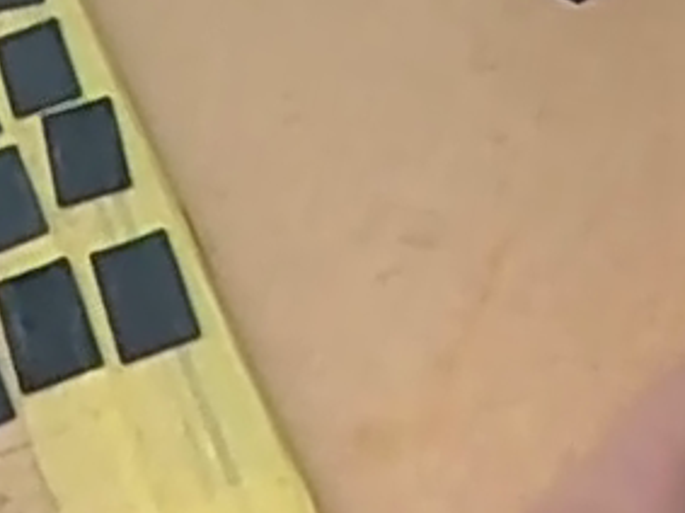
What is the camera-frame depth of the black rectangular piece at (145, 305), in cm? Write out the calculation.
Edges: (127, 242), (161, 353)
Physical span across the view ≈ 3.3 cm
Span in the image = sqrt((161 - 127)^2 + (353 - 242)^2) = 116 px
Focal length ≈ 1480 px
Depth = focal length * physical span / span in the image = 1480 * 3.3 / 116 = 42.1 cm
